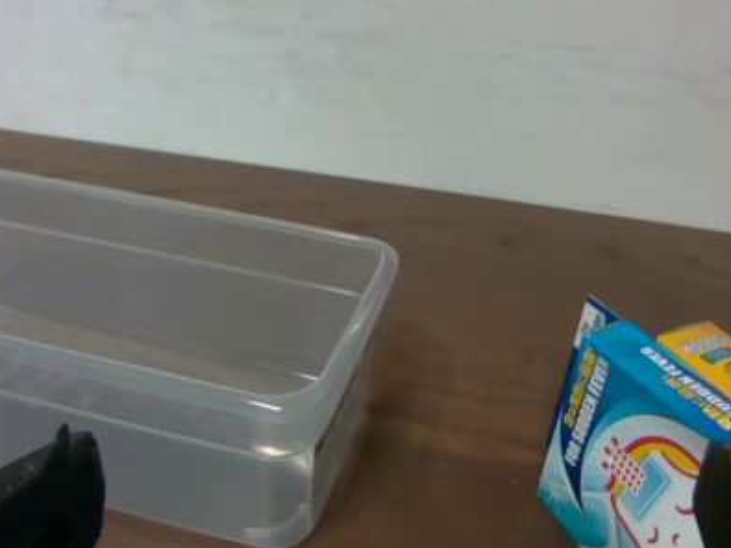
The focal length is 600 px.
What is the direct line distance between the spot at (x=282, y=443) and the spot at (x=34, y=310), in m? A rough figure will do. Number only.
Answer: 0.25
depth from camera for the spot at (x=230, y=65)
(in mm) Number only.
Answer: 590
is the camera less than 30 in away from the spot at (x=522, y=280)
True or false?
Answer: true
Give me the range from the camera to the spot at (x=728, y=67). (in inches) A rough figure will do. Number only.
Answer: 19
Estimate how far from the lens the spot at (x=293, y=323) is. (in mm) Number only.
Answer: 326
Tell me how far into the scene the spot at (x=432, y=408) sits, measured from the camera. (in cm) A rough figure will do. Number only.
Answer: 35
